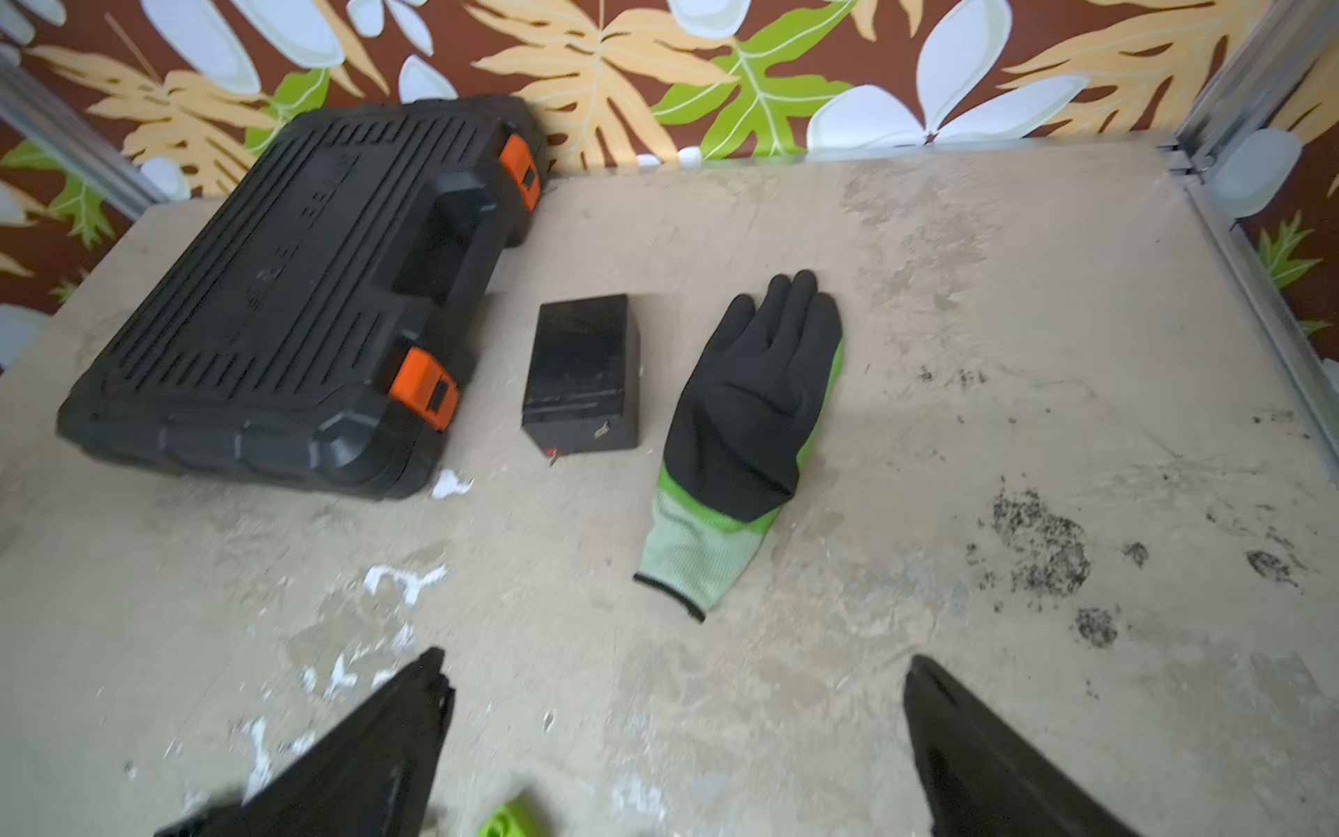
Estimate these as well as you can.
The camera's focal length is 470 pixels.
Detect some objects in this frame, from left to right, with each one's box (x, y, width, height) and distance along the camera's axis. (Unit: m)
- black plastic tool case: [57, 97, 487, 400], 0.333 m
- bright green object: [244, 68, 86, 88], 0.499 m
- black rectangular box: [522, 294, 118, 163], 0.309 m
- black and green glove: [635, 270, 207, 351], 0.304 m
- bright green object: [652, 0, 204, 159], 0.453 m

